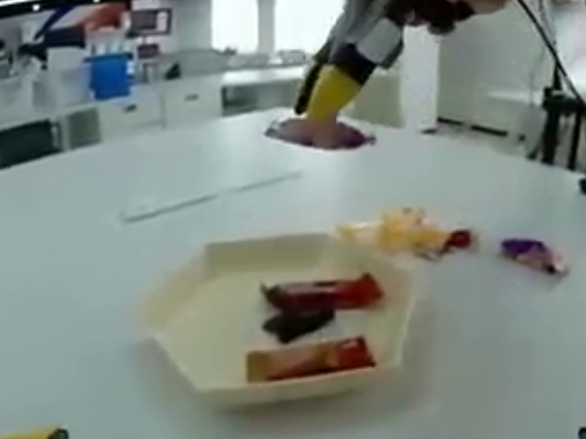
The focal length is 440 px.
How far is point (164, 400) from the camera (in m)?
0.266
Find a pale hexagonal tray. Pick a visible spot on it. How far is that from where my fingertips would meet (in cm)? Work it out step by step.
Where the fingertips would meet: at (311, 415), depth ≈ 12.4 cm
Pale hexagonal tray: at (207, 312), depth ≈ 34.7 cm
Ahead = object depth − fingertip depth = 34.7 − 12.4 = 22.3 cm
Right of the fingertips ≈ -9.0 cm
Down from the fingertips ≈ 0.3 cm
Straight-line distance = √(ahead² + right² + down²) = √(22.3² + (-9.0)² + 0.3²) = 24.0 cm
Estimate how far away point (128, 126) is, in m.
2.223
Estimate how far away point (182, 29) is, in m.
5.384
